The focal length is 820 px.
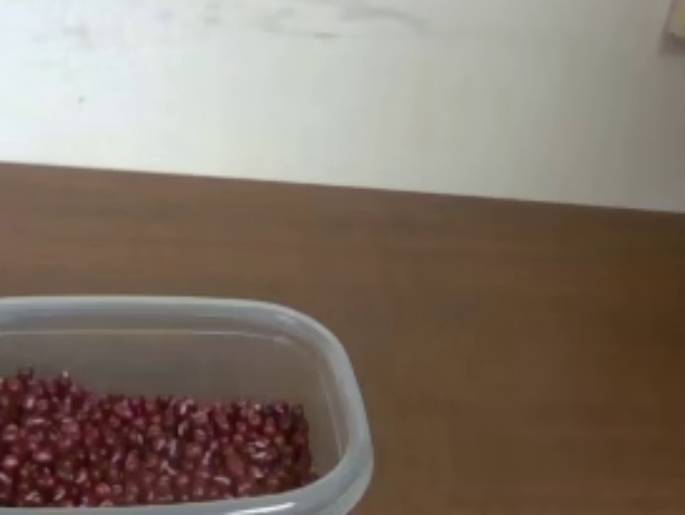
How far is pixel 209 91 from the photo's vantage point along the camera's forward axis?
585 mm

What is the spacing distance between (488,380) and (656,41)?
321 millimetres

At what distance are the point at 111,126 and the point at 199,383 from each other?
31.7 centimetres

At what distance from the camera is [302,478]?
0.29 m

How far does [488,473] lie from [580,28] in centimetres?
36.1

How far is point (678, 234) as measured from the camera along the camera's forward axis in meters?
0.63

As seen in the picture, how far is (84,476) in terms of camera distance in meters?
0.28

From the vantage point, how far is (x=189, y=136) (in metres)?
0.60

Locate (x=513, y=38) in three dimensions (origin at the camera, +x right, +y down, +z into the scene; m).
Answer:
(0.123, -0.157, 0.589)

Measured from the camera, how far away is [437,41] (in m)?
0.58

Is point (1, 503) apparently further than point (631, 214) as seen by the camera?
No

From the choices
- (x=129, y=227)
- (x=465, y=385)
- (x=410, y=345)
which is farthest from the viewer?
(x=129, y=227)

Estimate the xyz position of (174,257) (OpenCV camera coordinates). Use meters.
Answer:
(-0.103, 0.000, 0.502)

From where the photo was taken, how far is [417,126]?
61.4 cm

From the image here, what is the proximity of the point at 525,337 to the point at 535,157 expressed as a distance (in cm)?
21.2

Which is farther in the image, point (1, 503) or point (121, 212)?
point (121, 212)

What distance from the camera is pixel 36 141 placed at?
0.59 metres
